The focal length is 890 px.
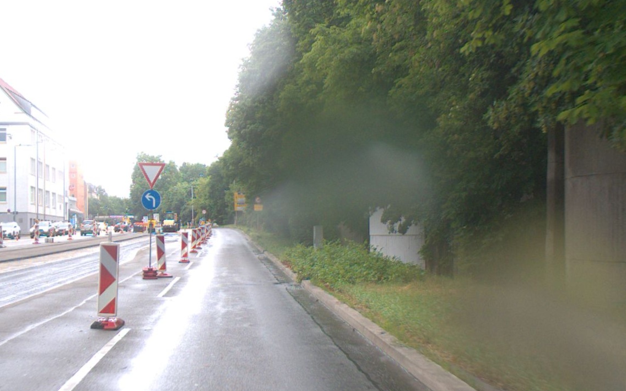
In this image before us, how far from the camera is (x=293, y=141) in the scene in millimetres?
41151

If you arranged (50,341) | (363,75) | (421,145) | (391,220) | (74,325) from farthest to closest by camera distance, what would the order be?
(391,220) → (363,75) → (421,145) → (74,325) → (50,341)

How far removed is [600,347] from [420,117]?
1189 cm

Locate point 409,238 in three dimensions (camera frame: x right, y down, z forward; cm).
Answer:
(368, 157, 3436)

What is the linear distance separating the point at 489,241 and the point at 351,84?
22.1ft

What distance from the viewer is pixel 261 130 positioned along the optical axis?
164 feet

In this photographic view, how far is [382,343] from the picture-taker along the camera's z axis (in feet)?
37.9

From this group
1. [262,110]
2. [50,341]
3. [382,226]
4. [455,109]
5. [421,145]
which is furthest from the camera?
[262,110]

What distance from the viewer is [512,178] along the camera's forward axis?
20.4m

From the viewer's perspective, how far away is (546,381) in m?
7.77

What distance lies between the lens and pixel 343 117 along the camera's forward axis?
25.3 metres

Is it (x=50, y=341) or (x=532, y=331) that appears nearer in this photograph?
(x=532, y=331)

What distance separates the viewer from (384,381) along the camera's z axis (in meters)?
8.91

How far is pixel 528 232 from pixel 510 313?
8.76 m

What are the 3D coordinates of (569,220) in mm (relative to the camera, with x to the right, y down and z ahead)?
(5027, 481, 17845)

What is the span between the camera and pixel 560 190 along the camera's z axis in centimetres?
1998

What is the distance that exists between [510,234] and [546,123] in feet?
23.6

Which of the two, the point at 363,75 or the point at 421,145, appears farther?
the point at 363,75

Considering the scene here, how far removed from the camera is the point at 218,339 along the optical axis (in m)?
11.9

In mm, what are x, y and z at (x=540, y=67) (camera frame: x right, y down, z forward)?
(3533, -1903, 14229)

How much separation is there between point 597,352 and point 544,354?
55cm

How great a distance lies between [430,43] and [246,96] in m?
33.8

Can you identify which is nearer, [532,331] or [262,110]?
[532,331]
